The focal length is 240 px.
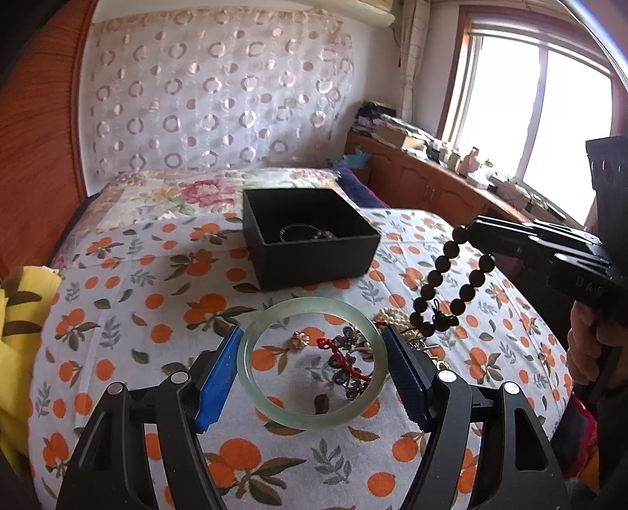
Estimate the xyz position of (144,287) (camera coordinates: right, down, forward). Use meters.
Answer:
(-0.179, 0.022, 0.210)

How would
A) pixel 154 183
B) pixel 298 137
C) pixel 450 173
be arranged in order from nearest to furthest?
pixel 154 183 → pixel 450 173 → pixel 298 137

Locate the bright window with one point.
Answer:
(541, 109)

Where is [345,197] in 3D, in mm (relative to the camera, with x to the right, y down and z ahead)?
(164, -366, 1221)

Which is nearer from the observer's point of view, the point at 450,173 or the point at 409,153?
the point at 450,173

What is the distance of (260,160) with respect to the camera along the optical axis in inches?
77.75

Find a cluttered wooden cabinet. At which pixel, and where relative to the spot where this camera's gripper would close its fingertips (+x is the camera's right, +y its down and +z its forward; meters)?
(423, 177), offset (0.746, -0.646, 1.311)

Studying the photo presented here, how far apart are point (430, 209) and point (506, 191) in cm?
59.4

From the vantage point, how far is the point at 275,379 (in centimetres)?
17.0

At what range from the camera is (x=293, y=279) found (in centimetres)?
24.1

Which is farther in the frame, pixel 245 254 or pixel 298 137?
pixel 298 137

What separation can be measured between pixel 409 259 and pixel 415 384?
282 millimetres

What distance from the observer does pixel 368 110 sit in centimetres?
185.4

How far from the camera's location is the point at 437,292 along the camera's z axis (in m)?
0.285

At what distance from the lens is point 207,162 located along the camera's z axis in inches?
70.28

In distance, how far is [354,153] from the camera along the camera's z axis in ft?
6.778

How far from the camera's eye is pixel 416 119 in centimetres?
177.5

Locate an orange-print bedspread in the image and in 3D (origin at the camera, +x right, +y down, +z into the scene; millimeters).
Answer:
[129, 314], at (-179, 46, 181)

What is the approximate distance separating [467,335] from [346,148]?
2288 mm

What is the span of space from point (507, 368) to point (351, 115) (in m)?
2.377
